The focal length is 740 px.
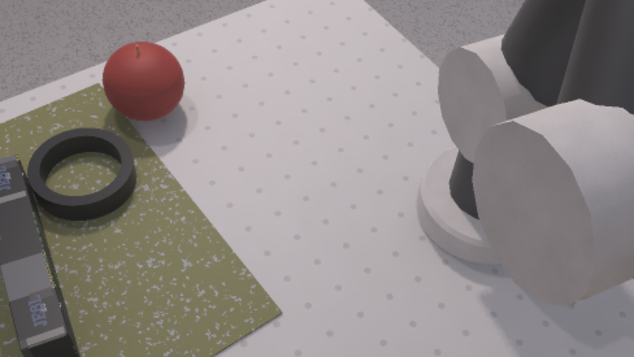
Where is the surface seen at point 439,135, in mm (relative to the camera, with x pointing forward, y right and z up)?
(801, 134, 46)

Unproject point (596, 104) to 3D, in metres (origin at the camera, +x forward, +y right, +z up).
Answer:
(0.361, 0.138, 0.036)

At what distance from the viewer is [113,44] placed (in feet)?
7.306

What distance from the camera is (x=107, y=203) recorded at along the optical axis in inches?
27.49

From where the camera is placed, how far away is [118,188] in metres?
0.699

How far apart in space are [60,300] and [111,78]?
241 mm

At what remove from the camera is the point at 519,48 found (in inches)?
21.09

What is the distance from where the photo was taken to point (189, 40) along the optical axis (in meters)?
0.877

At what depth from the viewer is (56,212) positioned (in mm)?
697

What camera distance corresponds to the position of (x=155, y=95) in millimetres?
740

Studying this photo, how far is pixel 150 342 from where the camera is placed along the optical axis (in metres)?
0.626

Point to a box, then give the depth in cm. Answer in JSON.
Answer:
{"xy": [27, 268], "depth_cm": 61.0}

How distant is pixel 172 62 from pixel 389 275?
0.306 meters
